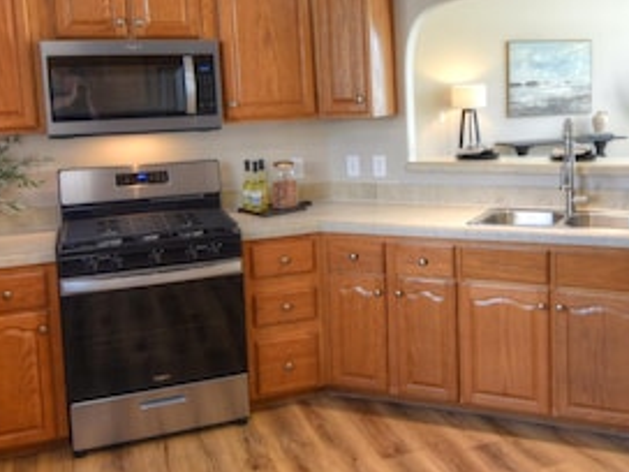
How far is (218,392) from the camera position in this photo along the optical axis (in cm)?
355

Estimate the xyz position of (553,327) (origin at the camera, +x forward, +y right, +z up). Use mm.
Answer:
(3185, 1010, -381)

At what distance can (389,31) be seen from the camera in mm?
3730

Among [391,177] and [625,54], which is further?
[625,54]

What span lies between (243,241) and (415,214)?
2.65 ft

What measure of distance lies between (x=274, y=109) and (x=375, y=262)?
895 millimetres

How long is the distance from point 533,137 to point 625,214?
3849 millimetres

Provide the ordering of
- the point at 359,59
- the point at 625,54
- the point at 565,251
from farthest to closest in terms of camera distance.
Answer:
the point at 625,54 → the point at 359,59 → the point at 565,251

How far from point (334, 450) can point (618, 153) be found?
5.30m

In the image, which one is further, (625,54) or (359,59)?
(625,54)

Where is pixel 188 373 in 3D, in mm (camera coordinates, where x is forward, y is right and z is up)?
(3501, -528, -582)

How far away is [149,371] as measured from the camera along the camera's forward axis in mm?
3452

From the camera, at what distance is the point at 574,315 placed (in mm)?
3125

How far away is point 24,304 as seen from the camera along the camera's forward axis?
131 inches

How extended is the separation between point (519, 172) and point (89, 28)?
6.86ft

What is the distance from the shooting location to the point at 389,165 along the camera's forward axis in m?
4.00

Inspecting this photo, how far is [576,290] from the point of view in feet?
10.2

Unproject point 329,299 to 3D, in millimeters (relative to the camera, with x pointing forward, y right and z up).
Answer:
(3691, 84, -291)

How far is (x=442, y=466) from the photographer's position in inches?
123

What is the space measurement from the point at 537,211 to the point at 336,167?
1.12 meters

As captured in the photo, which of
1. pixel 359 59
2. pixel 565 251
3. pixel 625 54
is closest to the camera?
pixel 565 251

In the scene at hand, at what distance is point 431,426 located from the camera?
11.3 feet

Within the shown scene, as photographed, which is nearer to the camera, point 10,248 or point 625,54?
point 10,248
